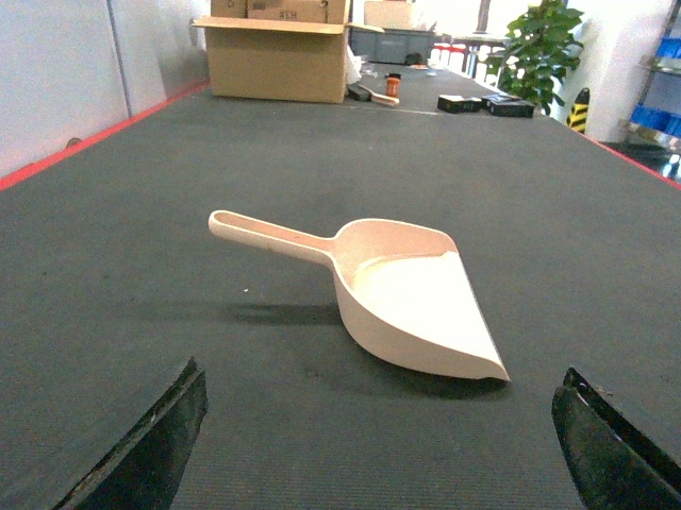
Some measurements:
The scene depth at the point at (316, 23) is 131 centimetres.
In camera coordinates, the point at (328, 202) has a depth of 72 centimetres.
From where the picture was taken, the point at (414, 381) is about 38 centimetres away.
Depth-wise, of the point at (455, 133) and the point at (543, 260), the nearer is the point at (543, 260).
In this photo, of the point at (345, 111) and the point at (169, 308), the one closer to the camera is the point at (169, 308).
